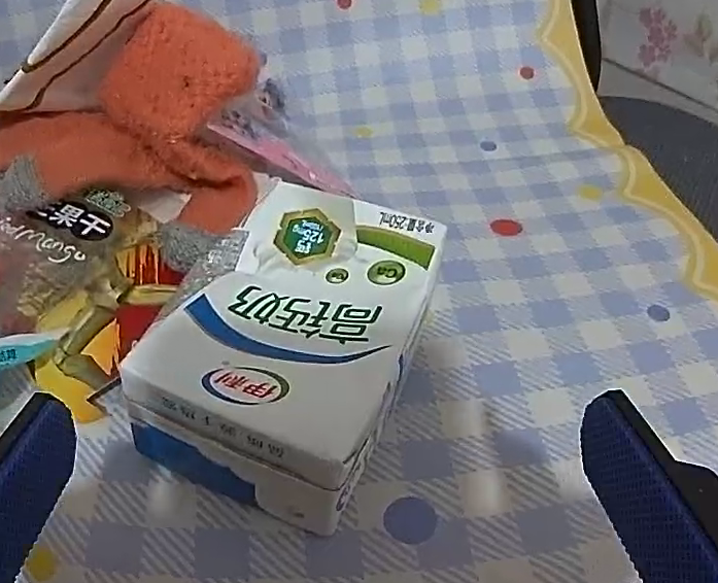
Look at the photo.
am i right that the spot at (x=497, y=574) is further from camera than the spot at (x=413, y=431) Answer: No
Which one is closer to the lens, the spot at (x=167, y=332) or the spot at (x=617, y=246), in this image? Answer: The spot at (x=167, y=332)
The spot at (x=691, y=277) is how far from the camera? No need to be exact. Answer: 25 cm
From this vantage point, how far off is the spot at (x=206, y=83)? No need to be exact. Answer: 23 cm
What's the range from the camera to the spot at (x=155, y=217)? No need to be exact. Answer: 25 cm
